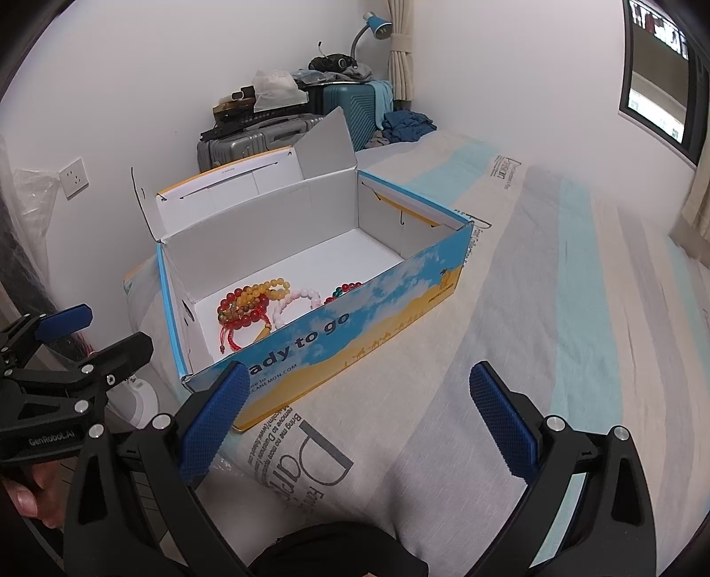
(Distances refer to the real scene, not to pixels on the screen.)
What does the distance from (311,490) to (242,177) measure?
0.594 m

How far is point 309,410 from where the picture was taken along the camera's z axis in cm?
26.1

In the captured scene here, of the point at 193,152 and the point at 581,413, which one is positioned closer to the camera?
the point at 581,413

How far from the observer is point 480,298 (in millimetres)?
394

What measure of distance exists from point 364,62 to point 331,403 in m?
1.465

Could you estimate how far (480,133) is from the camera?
1.025 meters

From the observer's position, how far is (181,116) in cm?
62.1

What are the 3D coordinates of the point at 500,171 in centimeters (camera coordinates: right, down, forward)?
(50.9, -43.5, 85.0)

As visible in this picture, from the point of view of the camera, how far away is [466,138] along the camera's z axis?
102.9 cm

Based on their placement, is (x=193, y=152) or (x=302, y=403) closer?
(x=302, y=403)

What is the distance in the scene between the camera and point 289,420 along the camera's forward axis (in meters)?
0.251

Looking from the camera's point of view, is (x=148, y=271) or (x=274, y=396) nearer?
(x=274, y=396)

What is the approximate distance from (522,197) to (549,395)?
0.685m

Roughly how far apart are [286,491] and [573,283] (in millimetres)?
606

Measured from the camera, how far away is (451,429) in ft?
0.818

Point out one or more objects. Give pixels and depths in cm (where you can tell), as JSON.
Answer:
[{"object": "blue desk lamp", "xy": [377, 26]}, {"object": "wall socket", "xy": [73, 177]}, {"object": "dark-framed window", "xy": [656, 80]}, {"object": "teal suitcase", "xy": [355, 106], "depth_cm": 88.6}, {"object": "grey suitcase", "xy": [249, 142], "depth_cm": 64.2}, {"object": "bed", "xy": [554, 310], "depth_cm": 38.4}]

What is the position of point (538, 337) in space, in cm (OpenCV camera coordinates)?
(26.0, 7.1, 34.1)

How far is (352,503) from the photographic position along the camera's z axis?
0.654ft
